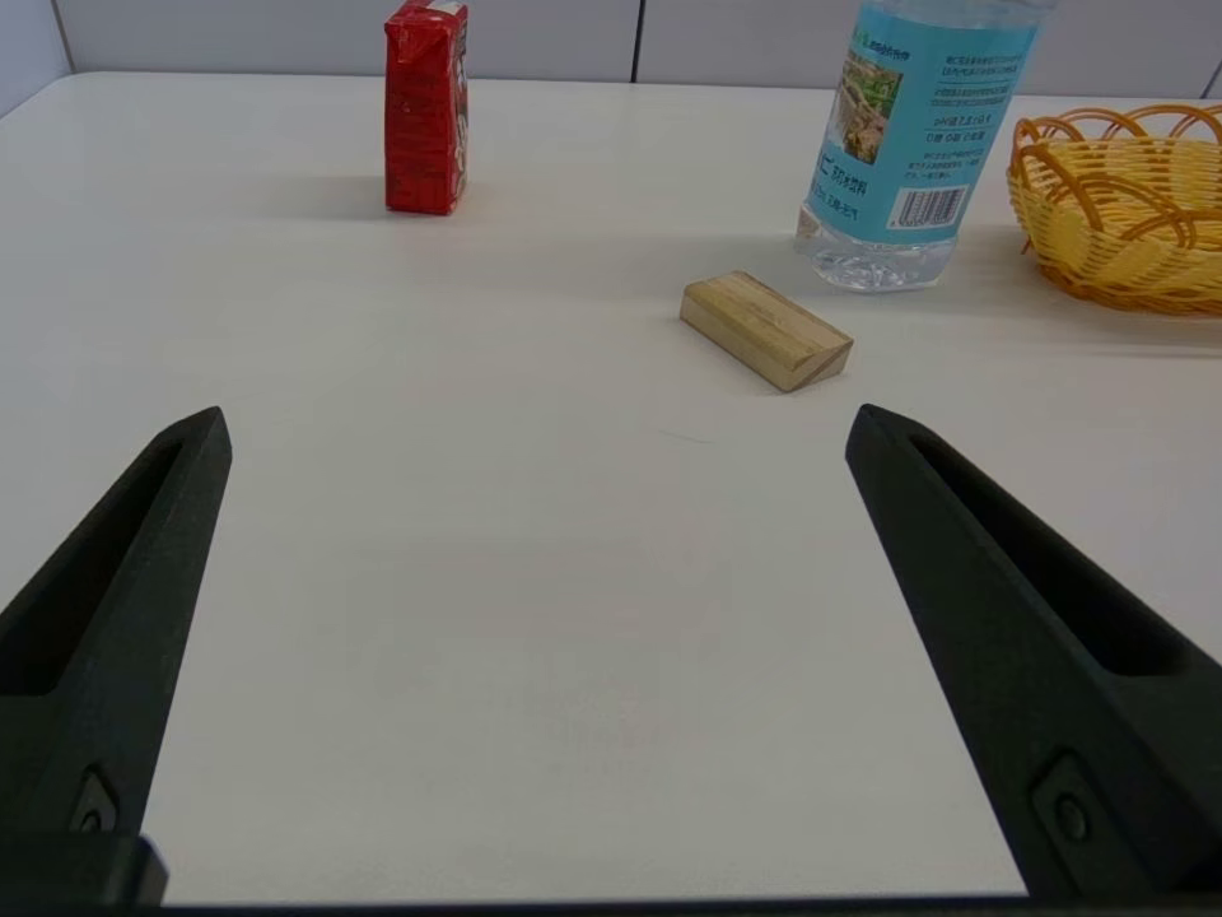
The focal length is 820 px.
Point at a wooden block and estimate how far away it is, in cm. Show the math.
Location: (765, 329)
Opposite edges: (687, 285), (834, 375)
Size in pixels = sqrt((834 - 687)^2 + (375 - 285)^2) = 172 px
Actual size: about 6.6 cm
Depth = focal length * actual size / size in pixels = 820 * 6.6 / 172 = 31.5 cm
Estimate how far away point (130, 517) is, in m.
0.096
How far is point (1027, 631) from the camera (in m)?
0.082
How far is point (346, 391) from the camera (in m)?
0.297
